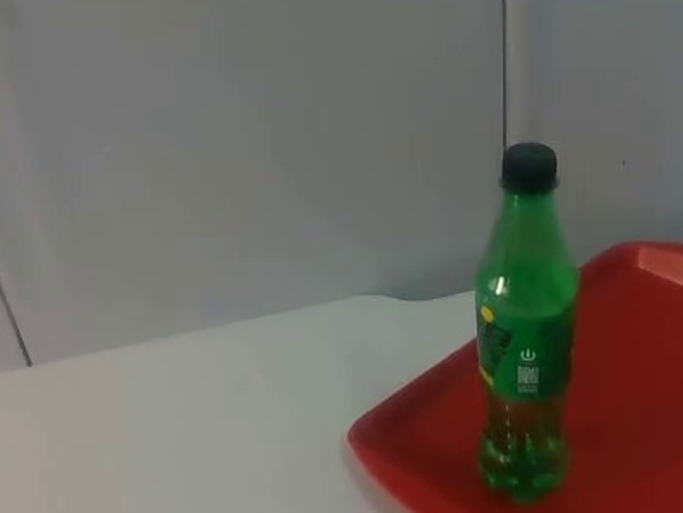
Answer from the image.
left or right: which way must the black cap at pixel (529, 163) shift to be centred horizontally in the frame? Left
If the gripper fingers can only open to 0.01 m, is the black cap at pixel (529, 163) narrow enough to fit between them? Nope
